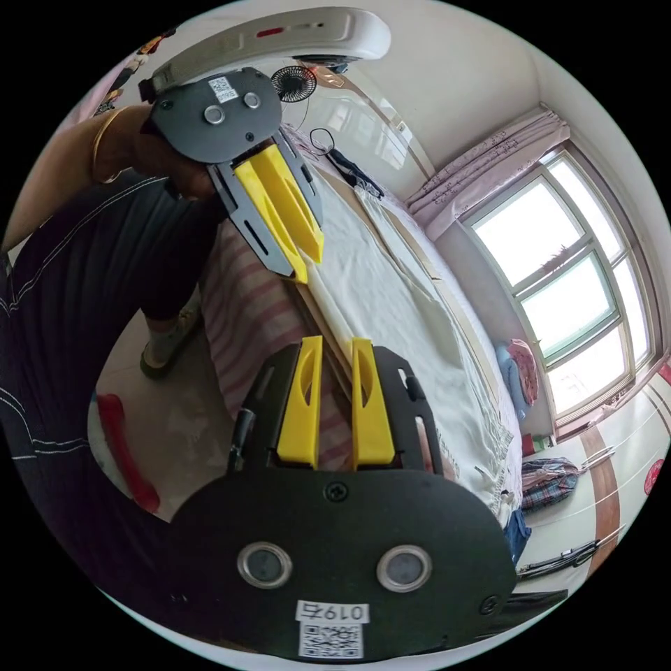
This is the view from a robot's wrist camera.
Question: Looking at this photo, would you say point (239,330) is nearer to the camera than point (470,300)? Yes or no?
Answer: yes

Question: Point (455,215) and point (329,199): distance in centimeters?
Answer: 230.8

Question: Ranking point (452,424) and point (329,199) by distance from the camera, which comes out farther?
Answer: point (329,199)

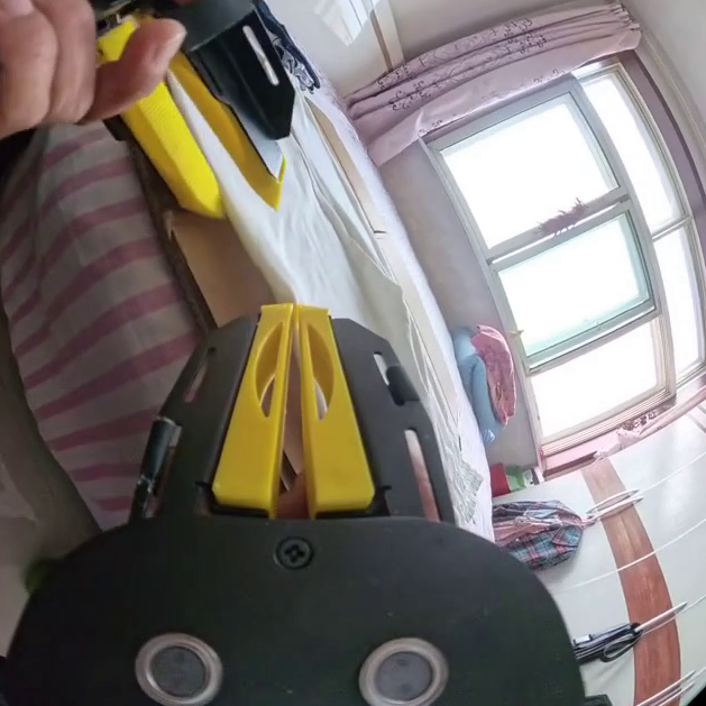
Question: Looking at this photo, would you say point (512,391) is nearer to the camera than point (99,350)? Yes or no?
Answer: no

Question: Point (299,145) and point (522,329): distance in centimeters?
Answer: 270.5

Question: Ranking point (299,145) and point (458,218) by distance from the camera, which comes out farther?
Answer: point (458,218)

